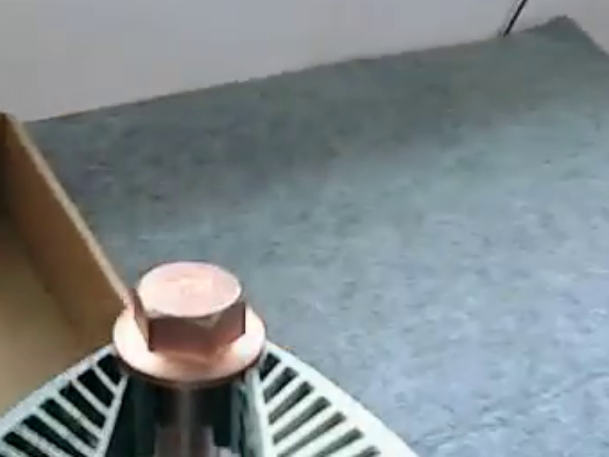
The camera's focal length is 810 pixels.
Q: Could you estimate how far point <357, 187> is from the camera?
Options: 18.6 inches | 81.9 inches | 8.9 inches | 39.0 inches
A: 18.6 inches
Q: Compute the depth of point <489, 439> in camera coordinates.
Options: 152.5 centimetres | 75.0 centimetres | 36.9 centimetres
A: 36.9 centimetres
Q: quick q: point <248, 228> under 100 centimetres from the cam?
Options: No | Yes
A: Yes
